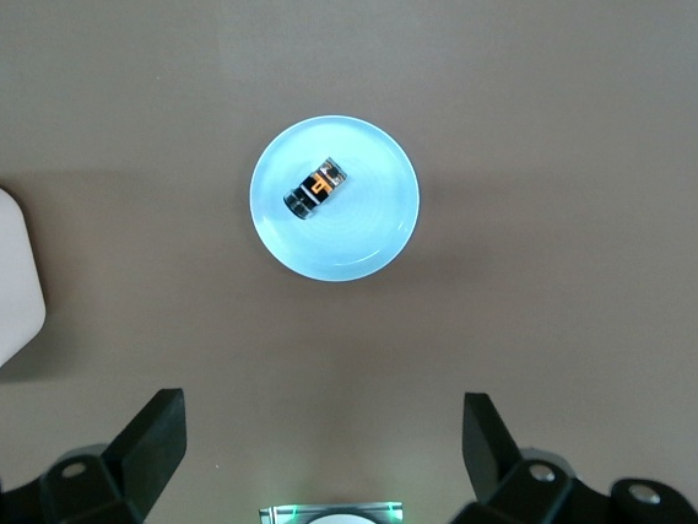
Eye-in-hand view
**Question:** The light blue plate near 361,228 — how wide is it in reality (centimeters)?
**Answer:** 18.4 cm

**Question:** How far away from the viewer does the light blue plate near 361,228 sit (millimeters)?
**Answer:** 541 mm

